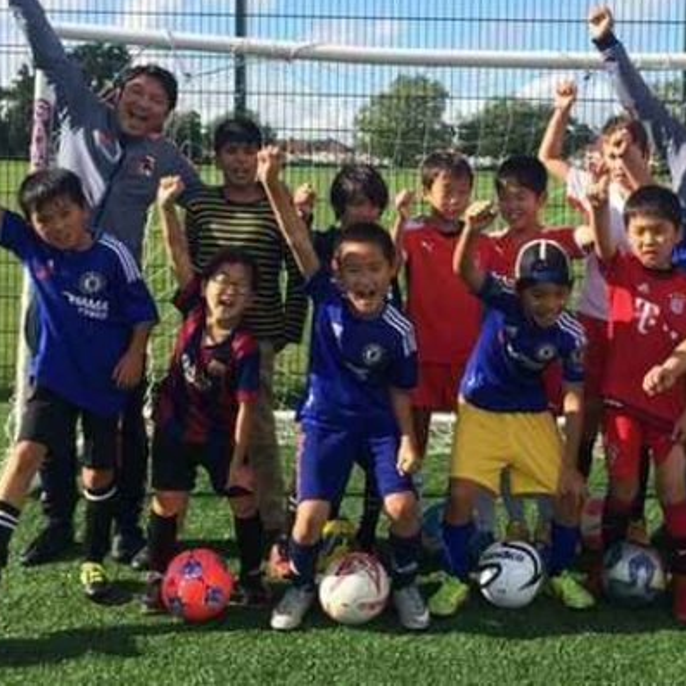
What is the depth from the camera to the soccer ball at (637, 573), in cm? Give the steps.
Edges: (601, 573), (666, 573)
Real size across the line of sight ≈ 24.1 cm
Apparent size = 666 - 601 = 65 px
Focal length ≈ 1040 px
Depth = focal length * real size / apparent size = 1040 * 24.1 / 65 = 385.6 cm
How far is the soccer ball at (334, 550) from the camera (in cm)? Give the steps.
Edges: (335, 517), (326, 573)
Real size across the line of sight ≈ 22.8 cm
Apparent size = sqrt((335 - 326)^2 + (573 - 517)^2) = 57 px
Depth = focal length * real size / apparent size = 1040 * 22.8 / 57 = 416.0 cm
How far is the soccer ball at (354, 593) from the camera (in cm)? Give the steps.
Edges: (354, 551), (354, 625)
Real size across the line of sight ≈ 26.1 cm
Apparent size = 625 - 551 = 74 px
Depth = focal length * real size / apparent size = 1040 * 26.1 / 74 = 366.8 cm
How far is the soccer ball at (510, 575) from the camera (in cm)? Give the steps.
Edges: (511, 540), (511, 609)
Real size across the line of sight ≈ 25.6 cm
Apparent size = 609 - 540 = 69 px
Depth = focal length * real size / apparent size = 1040 * 25.6 / 69 = 385.9 cm
